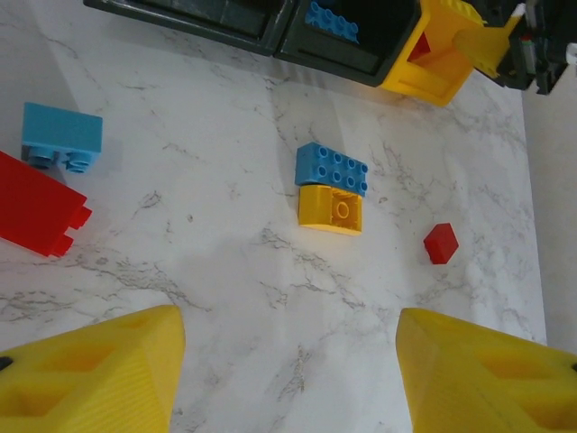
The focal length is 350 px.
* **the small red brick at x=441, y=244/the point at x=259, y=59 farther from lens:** The small red brick at x=441, y=244
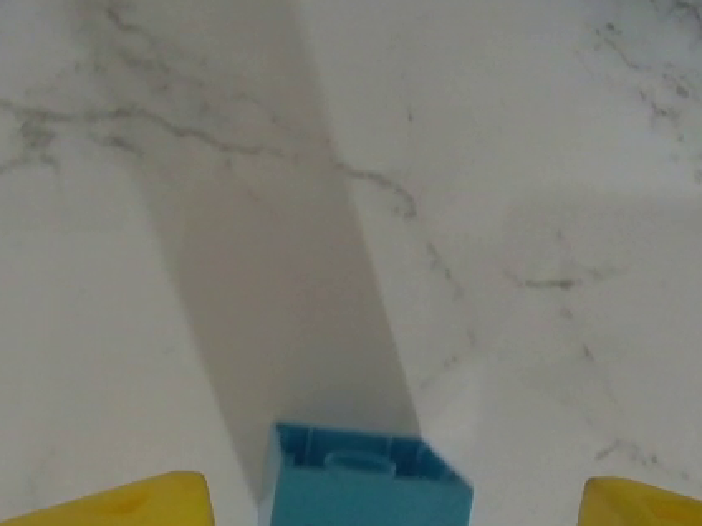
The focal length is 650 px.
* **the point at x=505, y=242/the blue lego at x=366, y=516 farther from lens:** The point at x=505, y=242
